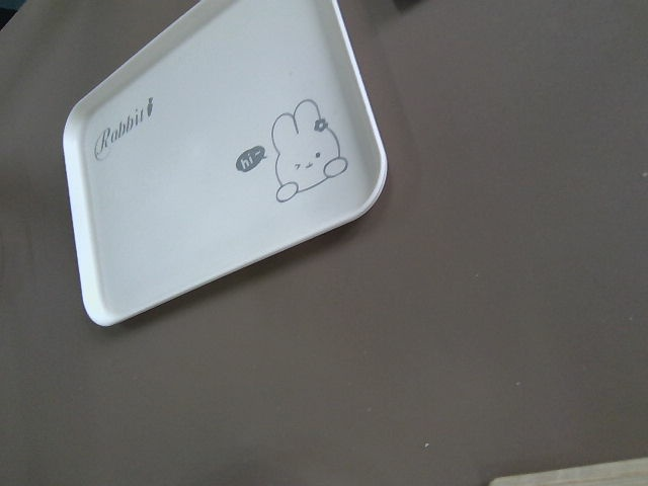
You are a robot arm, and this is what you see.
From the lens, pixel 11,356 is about 48.9 cm away.
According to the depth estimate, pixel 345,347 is 30.0 cm from the camera.
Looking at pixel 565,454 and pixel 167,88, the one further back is pixel 167,88.
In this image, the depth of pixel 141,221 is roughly 40.6 cm.
